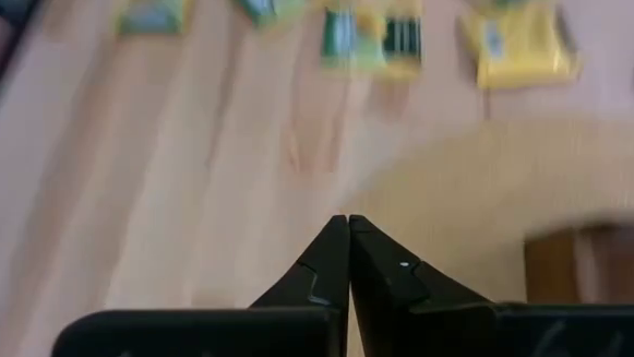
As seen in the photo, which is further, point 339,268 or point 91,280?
point 91,280

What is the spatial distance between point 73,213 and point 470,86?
0.294 metres

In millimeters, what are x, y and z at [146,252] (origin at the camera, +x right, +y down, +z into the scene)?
(-112, 49, 234)

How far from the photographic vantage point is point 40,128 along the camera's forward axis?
272 millimetres

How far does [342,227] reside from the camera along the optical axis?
0.096 meters

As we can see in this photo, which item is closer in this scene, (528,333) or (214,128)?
(528,333)

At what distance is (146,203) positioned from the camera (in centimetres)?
24.5

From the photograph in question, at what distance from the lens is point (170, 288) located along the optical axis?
225mm

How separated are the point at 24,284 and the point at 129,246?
2.85 inches

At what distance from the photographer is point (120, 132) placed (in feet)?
0.868

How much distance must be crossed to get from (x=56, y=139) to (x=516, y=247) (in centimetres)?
33.1

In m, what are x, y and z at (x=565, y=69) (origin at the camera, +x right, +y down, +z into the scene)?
(0.175, -0.077, 0.244)

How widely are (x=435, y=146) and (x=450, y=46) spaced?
0.084 m

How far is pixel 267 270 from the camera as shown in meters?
0.223

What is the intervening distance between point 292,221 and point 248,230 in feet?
0.098

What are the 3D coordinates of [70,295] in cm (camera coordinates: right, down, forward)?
(-15.9, 7.5, 22.9)

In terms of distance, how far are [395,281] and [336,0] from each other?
274mm

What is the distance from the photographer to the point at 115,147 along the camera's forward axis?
261 mm

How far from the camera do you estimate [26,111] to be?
0.912 ft

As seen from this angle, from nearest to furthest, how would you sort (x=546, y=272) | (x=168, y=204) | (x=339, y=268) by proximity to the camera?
1. (x=339, y=268)
2. (x=546, y=272)
3. (x=168, y=204)

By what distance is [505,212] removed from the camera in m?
0.221

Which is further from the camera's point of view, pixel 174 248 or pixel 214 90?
pixel 214 90

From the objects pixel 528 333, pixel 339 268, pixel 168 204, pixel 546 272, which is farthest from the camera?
pixel 168 204
